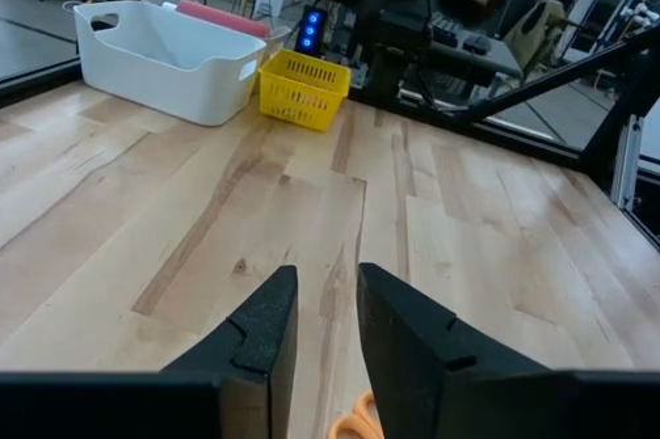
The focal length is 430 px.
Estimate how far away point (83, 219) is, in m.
0.31
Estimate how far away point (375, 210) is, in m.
0.42
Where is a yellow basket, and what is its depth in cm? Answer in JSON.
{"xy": [309, 89], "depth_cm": 51.7}
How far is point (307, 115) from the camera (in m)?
0.54
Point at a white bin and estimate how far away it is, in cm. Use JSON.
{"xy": [146, 60], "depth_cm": 45.4}
